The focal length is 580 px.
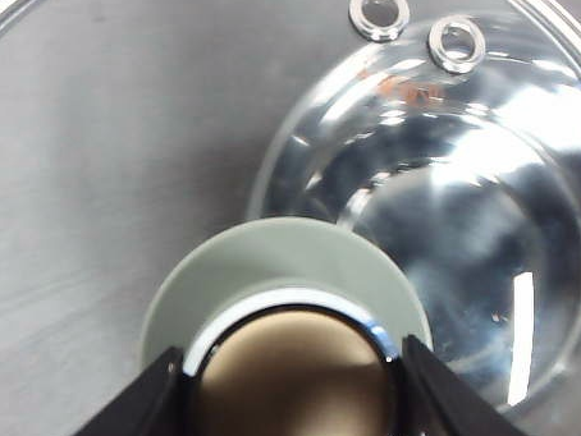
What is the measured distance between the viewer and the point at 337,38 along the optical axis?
1.417 ft

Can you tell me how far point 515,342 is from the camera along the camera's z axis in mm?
371

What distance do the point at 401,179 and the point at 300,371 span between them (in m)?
0.298

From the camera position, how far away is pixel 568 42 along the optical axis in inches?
6.59

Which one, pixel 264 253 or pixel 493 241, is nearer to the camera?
pixel 264 253

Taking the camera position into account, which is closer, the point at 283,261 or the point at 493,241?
the point at 283,261

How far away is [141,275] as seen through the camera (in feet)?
1.316

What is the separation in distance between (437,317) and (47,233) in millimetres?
267

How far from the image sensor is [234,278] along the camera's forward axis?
4.51 inches

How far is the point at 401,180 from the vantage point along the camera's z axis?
0.373 meters

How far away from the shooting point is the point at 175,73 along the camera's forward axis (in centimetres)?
42.1

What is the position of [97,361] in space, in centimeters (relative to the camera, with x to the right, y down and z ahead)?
(-12.8, 9.6, 39.2)

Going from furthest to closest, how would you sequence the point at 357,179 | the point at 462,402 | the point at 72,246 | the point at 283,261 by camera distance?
the point at 72,246
the point at 357,179
the point at 283,261
the point at 462,402

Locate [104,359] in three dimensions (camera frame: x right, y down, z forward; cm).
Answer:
(-12.4, 9.5, 39.3)

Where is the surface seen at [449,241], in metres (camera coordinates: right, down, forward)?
(0.105, 0.015, 0.381)

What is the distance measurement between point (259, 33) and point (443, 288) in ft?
0.736

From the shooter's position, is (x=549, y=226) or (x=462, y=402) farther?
(x=549, y=226)

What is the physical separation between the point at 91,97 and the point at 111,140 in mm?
34

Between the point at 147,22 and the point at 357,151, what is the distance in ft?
0.624

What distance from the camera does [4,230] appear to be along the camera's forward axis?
15.76 inches

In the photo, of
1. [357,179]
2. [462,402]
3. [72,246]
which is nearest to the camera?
[462,402]

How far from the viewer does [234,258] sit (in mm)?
117

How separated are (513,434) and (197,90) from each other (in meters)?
0.380
